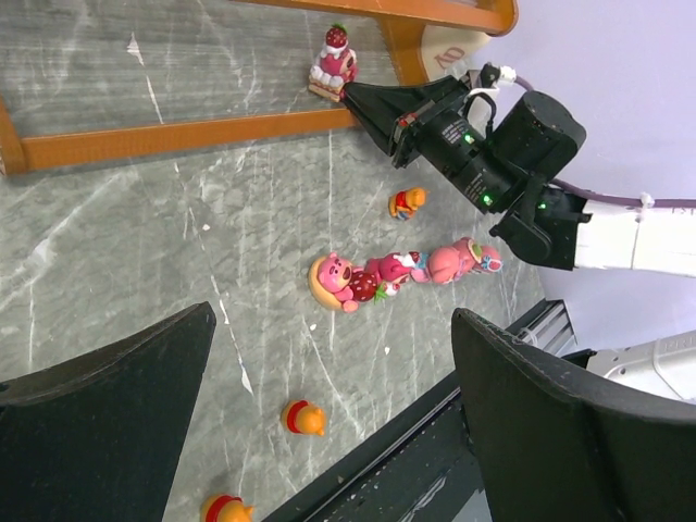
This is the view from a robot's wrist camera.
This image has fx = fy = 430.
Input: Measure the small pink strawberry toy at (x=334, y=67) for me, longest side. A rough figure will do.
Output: I'd put the small pink strawberry toy at (x=334, y=67) at 7 centimetres.
